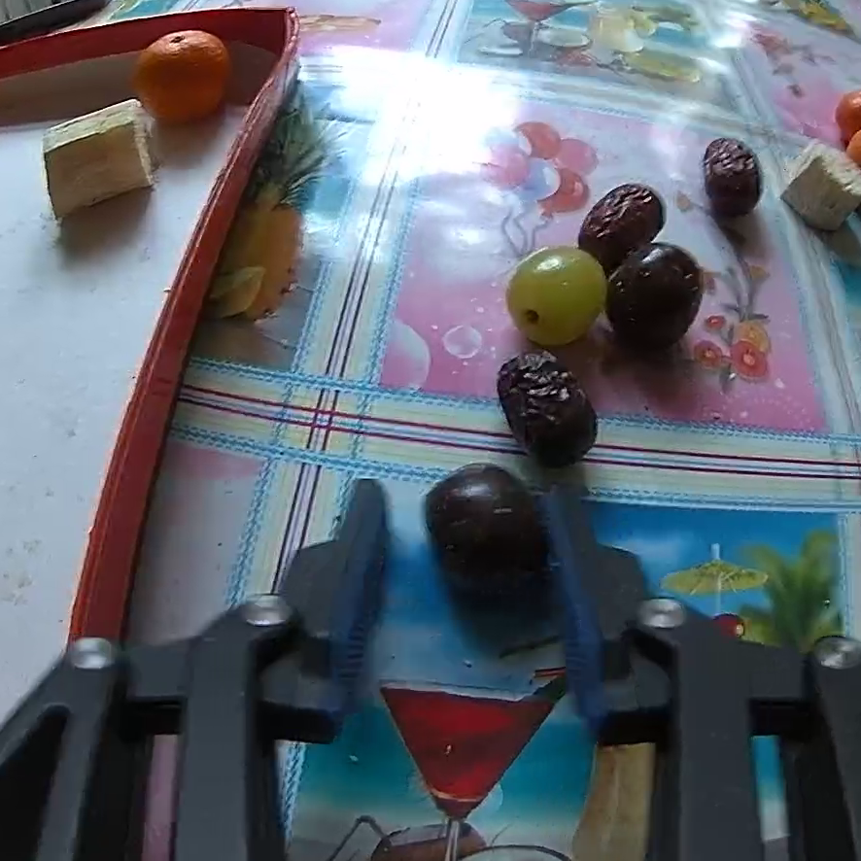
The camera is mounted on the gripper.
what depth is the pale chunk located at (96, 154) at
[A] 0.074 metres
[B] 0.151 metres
[B] 0.151 metres
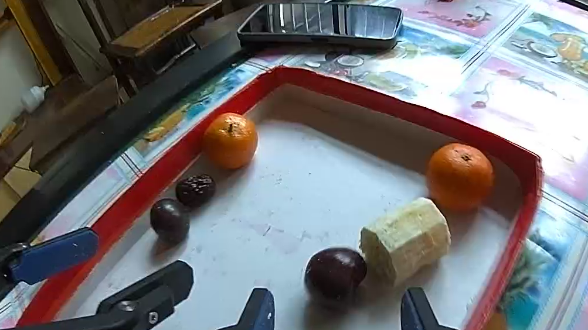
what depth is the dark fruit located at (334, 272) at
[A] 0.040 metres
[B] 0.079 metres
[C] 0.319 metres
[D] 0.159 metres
[D] 0.159 metres
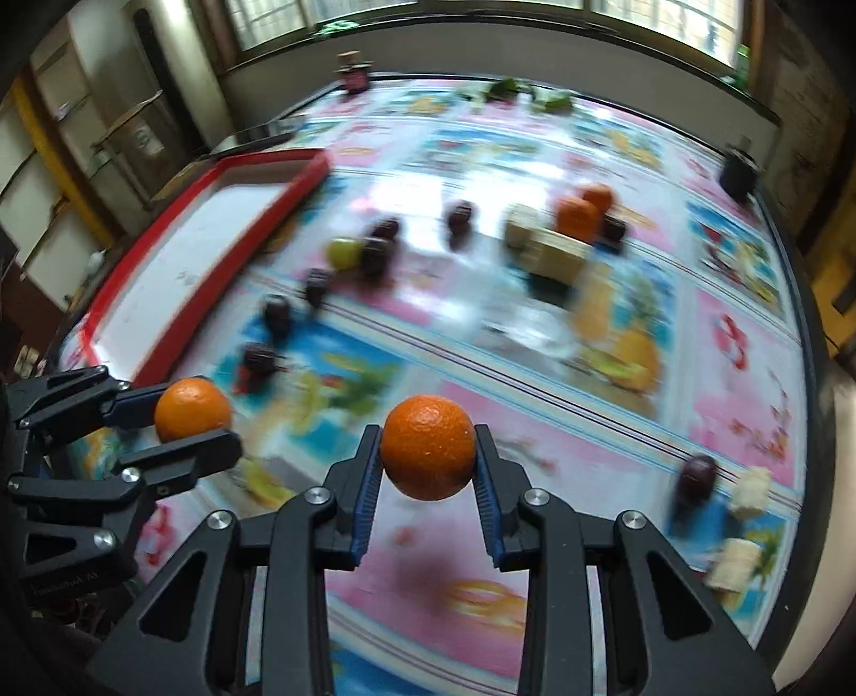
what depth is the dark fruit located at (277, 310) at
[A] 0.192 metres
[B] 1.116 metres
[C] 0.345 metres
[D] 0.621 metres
[A] 0.192 metres
